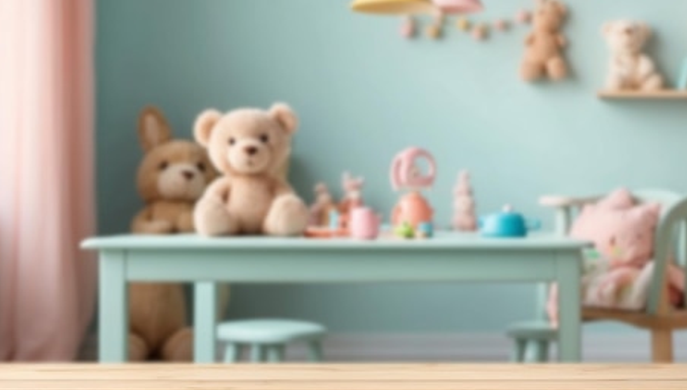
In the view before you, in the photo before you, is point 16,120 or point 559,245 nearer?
point 559,245

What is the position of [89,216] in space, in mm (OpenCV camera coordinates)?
(-892, 75, 4455)

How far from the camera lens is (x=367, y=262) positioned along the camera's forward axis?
257 centimetres

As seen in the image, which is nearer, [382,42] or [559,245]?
[559,245]

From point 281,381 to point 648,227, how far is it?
256 cm

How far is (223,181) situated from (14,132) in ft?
4.23

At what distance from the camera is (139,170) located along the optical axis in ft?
14.8

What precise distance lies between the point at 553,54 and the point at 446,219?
74 cm

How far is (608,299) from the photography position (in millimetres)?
3502

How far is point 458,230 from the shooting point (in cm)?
377

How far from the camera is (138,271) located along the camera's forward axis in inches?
102

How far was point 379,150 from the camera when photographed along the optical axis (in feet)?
15.7

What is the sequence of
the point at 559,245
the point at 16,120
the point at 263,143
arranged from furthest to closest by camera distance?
the point at 16,120, the point at 263,143, the point at 559,245

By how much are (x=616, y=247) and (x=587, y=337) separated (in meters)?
0.86

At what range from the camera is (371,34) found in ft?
15.7

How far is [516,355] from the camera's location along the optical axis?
3872mm

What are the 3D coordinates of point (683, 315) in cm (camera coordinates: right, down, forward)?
(91, 32, 335)

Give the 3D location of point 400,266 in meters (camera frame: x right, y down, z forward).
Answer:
(0.12, 0.15, 2.57)

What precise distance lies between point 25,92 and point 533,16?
1893 mm

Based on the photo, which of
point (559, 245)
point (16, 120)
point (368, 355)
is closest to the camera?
point (559, 245)

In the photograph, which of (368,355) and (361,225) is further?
(368,355)

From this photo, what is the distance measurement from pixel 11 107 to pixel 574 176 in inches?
81.3

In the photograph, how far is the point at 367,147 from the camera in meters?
4.78
